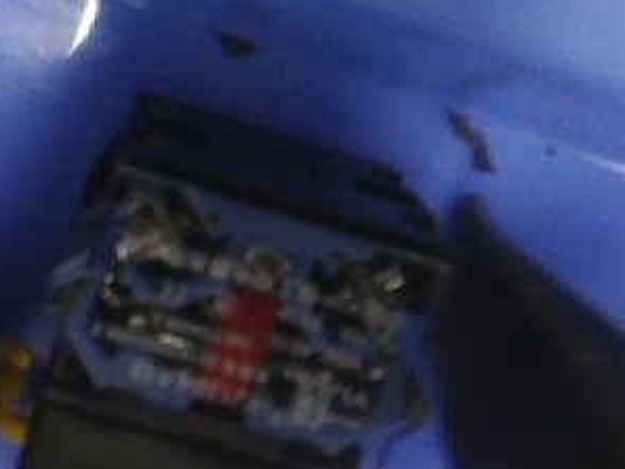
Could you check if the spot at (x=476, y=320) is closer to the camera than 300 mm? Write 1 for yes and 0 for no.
1

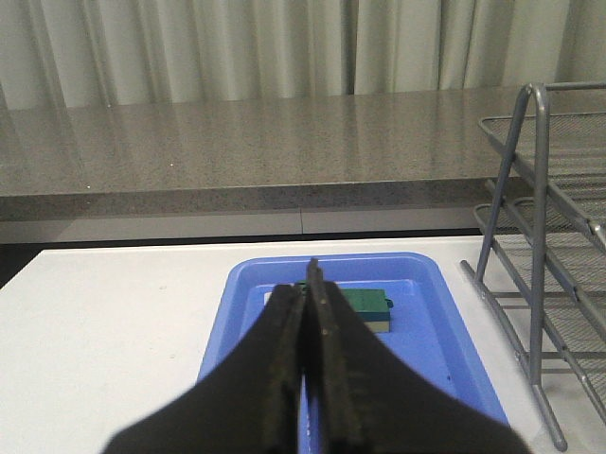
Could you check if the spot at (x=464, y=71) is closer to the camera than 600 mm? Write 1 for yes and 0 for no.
0

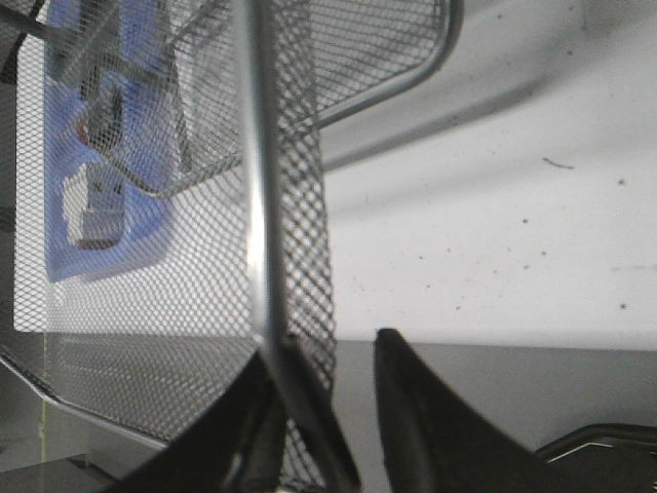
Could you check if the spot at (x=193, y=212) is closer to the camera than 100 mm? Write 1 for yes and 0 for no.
0

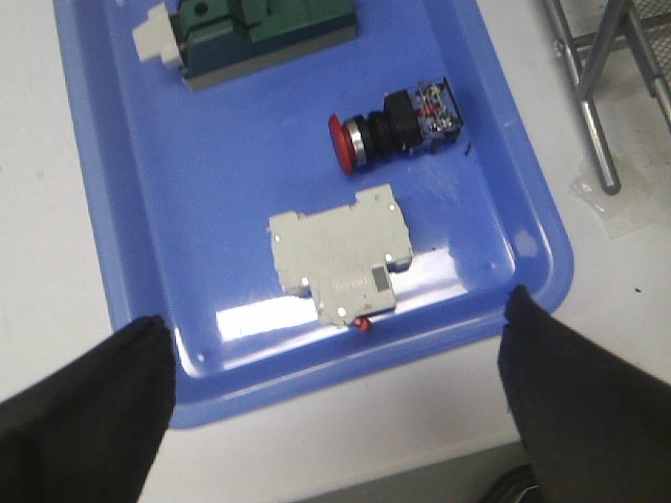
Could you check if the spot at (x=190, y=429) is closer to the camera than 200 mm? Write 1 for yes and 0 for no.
0

